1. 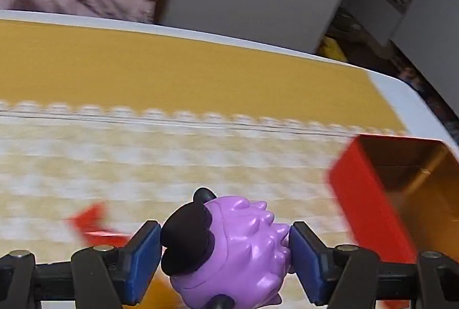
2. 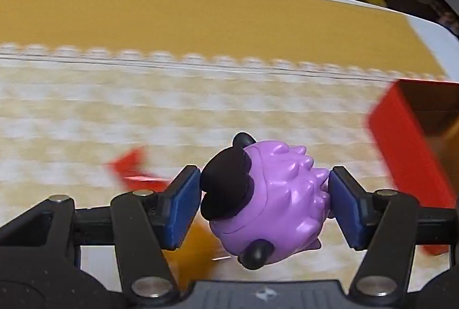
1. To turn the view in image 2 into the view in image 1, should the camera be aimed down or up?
Up
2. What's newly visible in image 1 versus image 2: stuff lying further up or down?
Up
